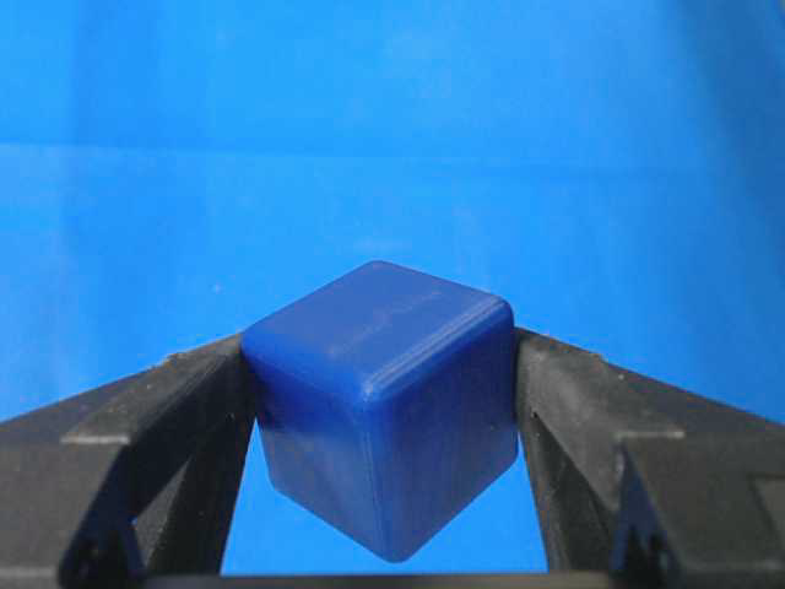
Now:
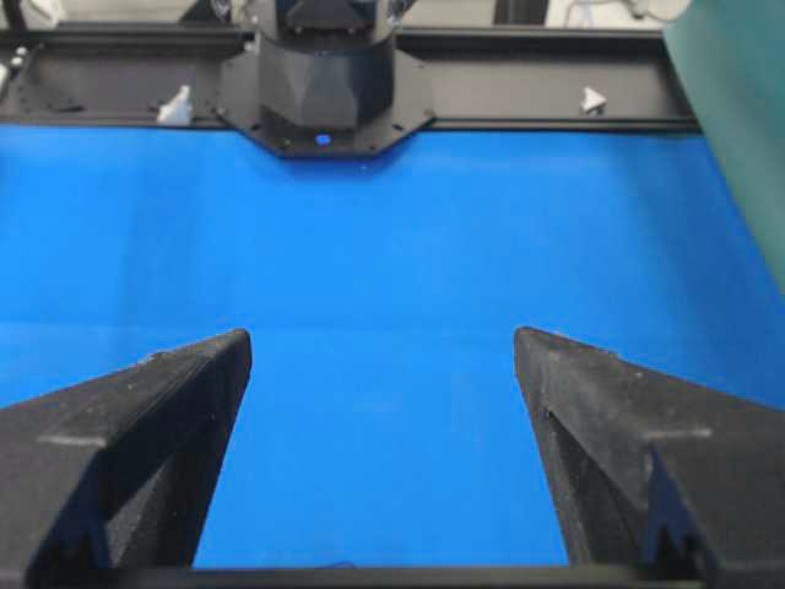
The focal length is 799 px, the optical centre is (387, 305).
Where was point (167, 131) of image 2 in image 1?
out of view
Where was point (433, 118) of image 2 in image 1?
out of view
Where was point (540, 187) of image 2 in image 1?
out of view
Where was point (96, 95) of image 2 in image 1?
out of view
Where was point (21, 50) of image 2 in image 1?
out of view
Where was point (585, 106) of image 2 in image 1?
out of view
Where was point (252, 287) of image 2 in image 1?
[207, 90]
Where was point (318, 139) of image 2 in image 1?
out of view
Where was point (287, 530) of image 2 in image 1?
hidden
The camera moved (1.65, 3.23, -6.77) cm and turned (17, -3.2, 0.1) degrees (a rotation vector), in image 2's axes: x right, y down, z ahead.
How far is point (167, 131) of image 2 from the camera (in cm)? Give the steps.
Same point in image 1: out of view, so can't triangulate
Depth by eye ≈ 71.4 cm
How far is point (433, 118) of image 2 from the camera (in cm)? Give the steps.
Same point in image 1: out of view, so can't triangulate
Depth by eye ≈ 72.8 cm
